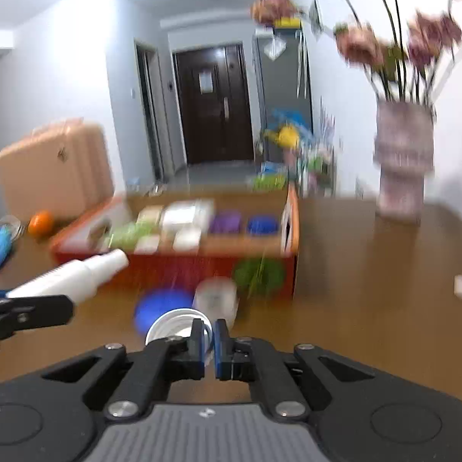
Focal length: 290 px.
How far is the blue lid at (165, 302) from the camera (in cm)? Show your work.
Physical size ~ 7.0 cm
Edges: (134, 321), (186, 290)
Apparent size = sqrt((186 - 134)**2 + (321 - 290)**2) = 61 px
Distance = focal length * physical size / apparent size = 290 * 7.0 / 61 = 33.3 cm
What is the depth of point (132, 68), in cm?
280.6
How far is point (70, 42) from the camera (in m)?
2.116
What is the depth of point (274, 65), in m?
2.406
